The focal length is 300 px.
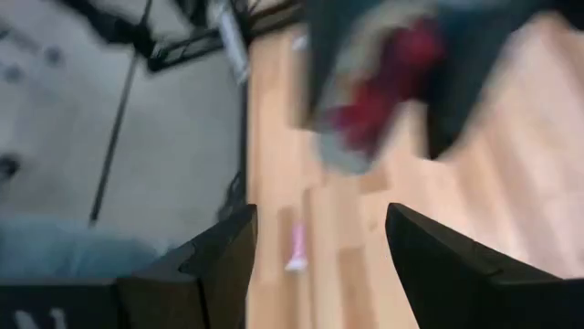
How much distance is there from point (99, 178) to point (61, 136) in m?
0.698

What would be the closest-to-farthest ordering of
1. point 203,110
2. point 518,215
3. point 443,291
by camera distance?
point 443,291 → point 518,215 → point 203,110

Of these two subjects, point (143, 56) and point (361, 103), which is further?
point (143, 56)

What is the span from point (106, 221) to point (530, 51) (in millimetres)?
2020

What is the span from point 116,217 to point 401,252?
6.471ft

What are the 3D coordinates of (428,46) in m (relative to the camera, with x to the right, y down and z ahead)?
(0.027, -0.024, 0.060)

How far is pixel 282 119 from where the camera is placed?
0.550 metres

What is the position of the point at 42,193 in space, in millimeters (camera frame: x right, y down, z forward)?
(-1767, 190, 2041)

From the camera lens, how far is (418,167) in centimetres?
42.9

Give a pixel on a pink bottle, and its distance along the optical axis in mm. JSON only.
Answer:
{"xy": [297, 249], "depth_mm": 435}

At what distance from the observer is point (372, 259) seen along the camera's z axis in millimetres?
400

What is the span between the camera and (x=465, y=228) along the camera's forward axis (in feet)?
1.234

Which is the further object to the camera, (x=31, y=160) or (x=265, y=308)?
(x=31, y=160)

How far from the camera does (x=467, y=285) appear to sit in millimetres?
62

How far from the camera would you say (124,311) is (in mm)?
37

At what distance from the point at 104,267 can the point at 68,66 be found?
2703 millimetres

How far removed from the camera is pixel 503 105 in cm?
42.2

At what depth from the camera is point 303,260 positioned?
426 millimetres
